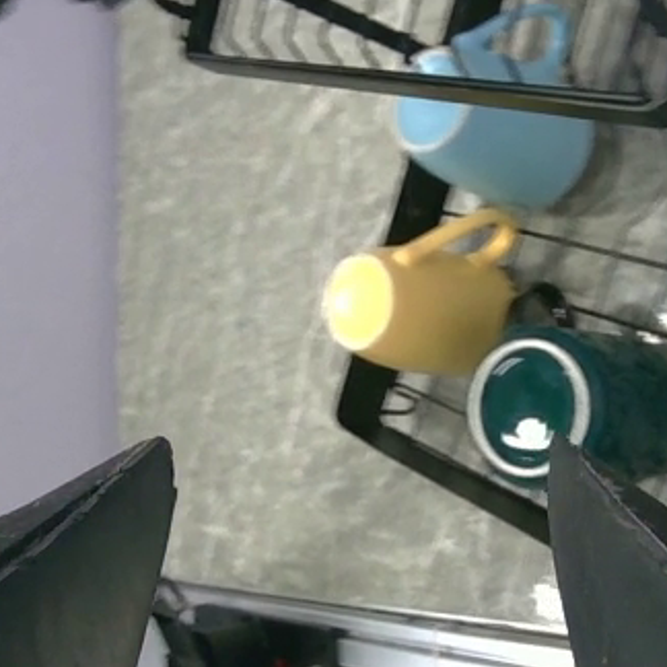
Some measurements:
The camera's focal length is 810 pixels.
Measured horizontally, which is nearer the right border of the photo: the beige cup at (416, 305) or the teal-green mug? the teal-green mug
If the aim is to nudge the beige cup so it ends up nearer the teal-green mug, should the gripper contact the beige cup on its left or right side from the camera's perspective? left
